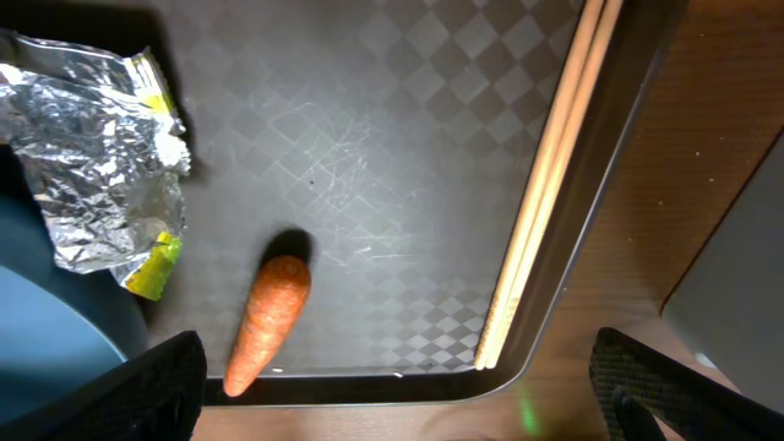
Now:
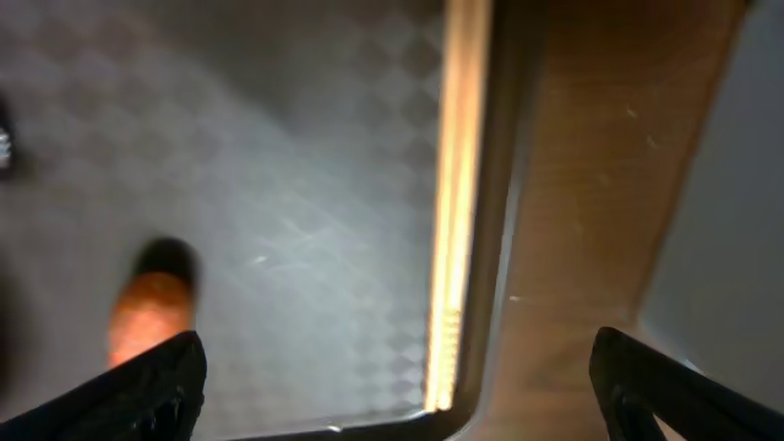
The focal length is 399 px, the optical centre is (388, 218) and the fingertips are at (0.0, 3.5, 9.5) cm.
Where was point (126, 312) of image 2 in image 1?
[264, 285]
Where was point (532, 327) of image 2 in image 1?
[573, 312]
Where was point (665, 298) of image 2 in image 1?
[691, 300]
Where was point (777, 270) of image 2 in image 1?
out of view
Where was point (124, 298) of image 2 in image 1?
[261, 273]
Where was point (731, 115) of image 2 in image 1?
out of view
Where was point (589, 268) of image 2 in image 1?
[633, 271]
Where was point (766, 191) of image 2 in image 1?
out of view
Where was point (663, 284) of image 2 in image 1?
[693, 289]
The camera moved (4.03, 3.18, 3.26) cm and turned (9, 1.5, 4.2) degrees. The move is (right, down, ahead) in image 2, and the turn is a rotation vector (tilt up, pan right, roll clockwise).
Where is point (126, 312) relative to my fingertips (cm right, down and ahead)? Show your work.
Same point in image 1: (264, 285)
Lens distortion: small
Without the rotation = (264, 285) rotated by (-9, -1.5, -4.2) degrees = (255, 363)
Disparity in x = 255 − 126 = 129 px
Pixels from centre = 255 − 388 = -133 px
Depth = (focal length × move right − pixels from centre × move ahead) ÷ disparity = (399 × 4.03 − (-133) × 3.26) ÷ 129 = (1607.97 − (-433.58)) ÷ 129 = 2041.55 ÷ 129 = 15.8 cm
Right of the camera = (x − centre x) × depth ÷ focal length = (126 − 388) × 15.8 ÷ 399 = -10.4 cm
Down from the camera = (y − centre y) × depth ÷ focal length = (312 − 218) × 15.8 ÷ 399 = 3.7 cm
From the fingertips = (right, down, depth) − fingertips = (-10.4, 3.7, 15.8) − (0.0, 3.5, 9.5) = (-10.4, 0.2, 6.3) cm
Would the fingertips close on that exact spot? no
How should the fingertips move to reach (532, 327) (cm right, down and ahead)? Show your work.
Same point in image 1: (573, 312)
Lens distortion: small
Without the rotation = (573, 312) rotated by (-9, -1.5, -4.2) degrees = (578, 365)
Disparity in x = 578 − 532 = 46 px
Pixels from centre = 578 − 388 = 190 px
Depth = (focal length × move right − pixels from centre × move ahead) ÷ disparity = (399 × 4.03 − 190 × 3.26) ÷ 46 = (1607.97 − 619.4) ÷ 46 = 988.57 ÷ 46 = 21.5 cm
Right of the camera = (x − centre x) × depth ÷ focal length = (532 − 388) × 21.5 ÷ 399 = 7.8 cm
Down from the camera = (y − centre y) × depth ÷ focal length = (327 − 218) × 21.5 ÷ 399 = 5.9 cm
From the fingertips = (right, down, depth) − fingertips = (7.8, 5.9, 21.5) − (0.0, 3.5, 9.5) = (7.8, 2.4, 12.0) cm
Would the fingertips close on that exact spot? no
